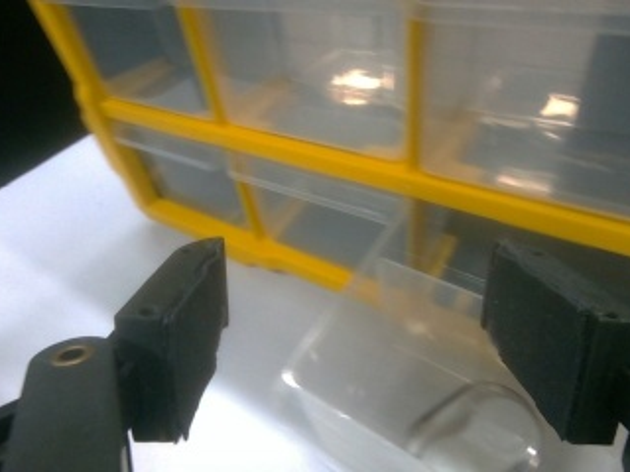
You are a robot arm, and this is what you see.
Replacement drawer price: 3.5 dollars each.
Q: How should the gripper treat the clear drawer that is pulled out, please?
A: Grip it gently and pull straight
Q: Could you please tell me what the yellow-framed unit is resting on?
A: A white surface
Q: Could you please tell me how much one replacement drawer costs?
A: One replacement drawer costs 3.5 dollars.
Q: Need the closer of the spot at (546, 280) and the spot at (345, 59) to the camera.
A: spot at (546, 280)
Q: Between the drawer located at (402, 392) and the spot at (392, 286), what's closest to the camera?
A: spot at (392, 286)
Q: When you look at this photo, can you tell me which of the two, the spot at (583, 242) or the spot at (205, 343), is positioned farther away from the camera that took it?
A: spot at (583, 242)
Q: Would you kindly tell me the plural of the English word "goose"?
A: Geese
Q: How long would a straight line from the drawer located at (402, 392) to the spot at (205, 343) be in m?
A: 0.187
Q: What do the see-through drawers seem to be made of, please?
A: Clear plastic
